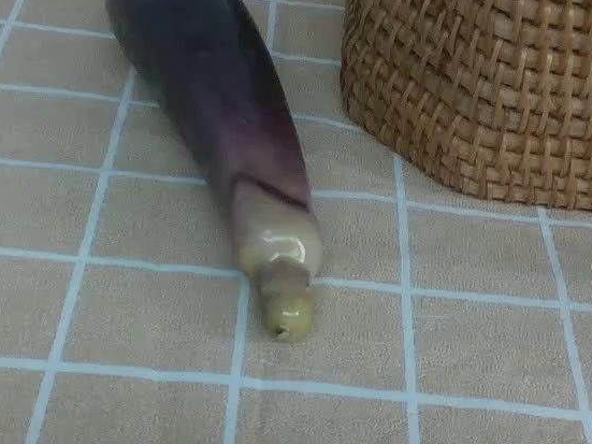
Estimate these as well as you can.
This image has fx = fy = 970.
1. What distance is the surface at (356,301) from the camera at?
Its depth is about 29.5 cm.
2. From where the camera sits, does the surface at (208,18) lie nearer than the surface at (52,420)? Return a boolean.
False
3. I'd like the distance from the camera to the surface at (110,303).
I'd say 28.3 cm.
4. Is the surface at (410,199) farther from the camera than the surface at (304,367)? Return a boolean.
True
